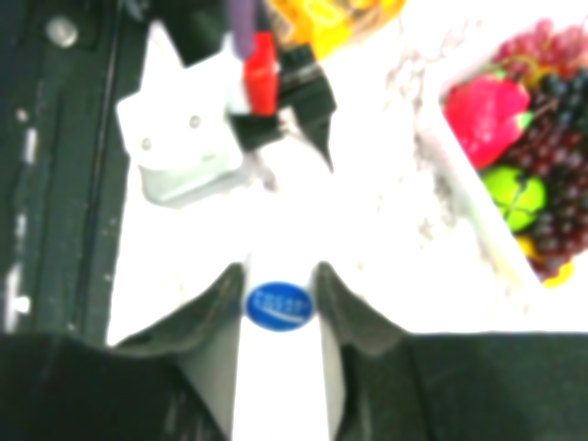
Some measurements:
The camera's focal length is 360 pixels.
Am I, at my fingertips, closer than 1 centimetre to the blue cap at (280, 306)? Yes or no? no
